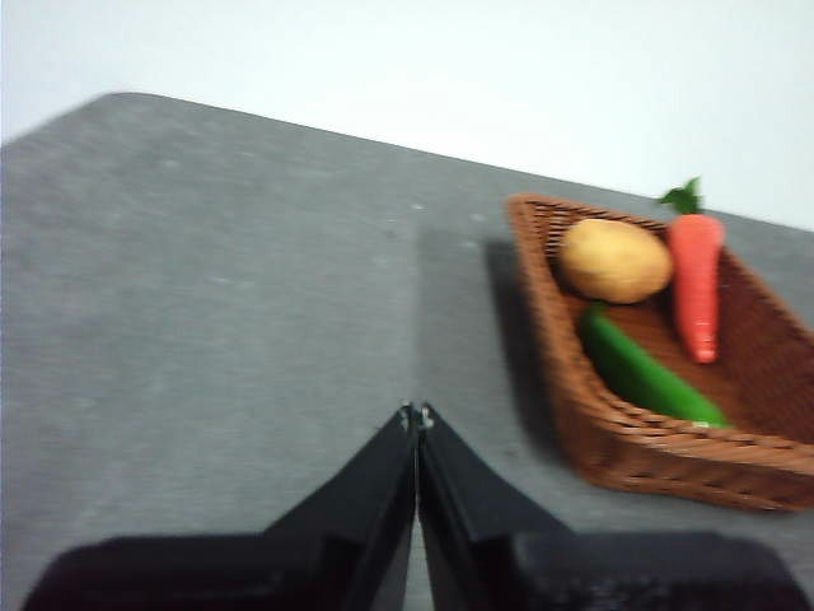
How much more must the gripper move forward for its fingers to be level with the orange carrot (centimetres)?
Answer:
30.0cm.
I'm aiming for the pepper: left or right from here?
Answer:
Right.
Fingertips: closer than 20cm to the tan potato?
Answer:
No.
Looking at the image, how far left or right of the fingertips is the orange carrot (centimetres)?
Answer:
Right: 21.0cm.
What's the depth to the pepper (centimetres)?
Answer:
33.1cm.
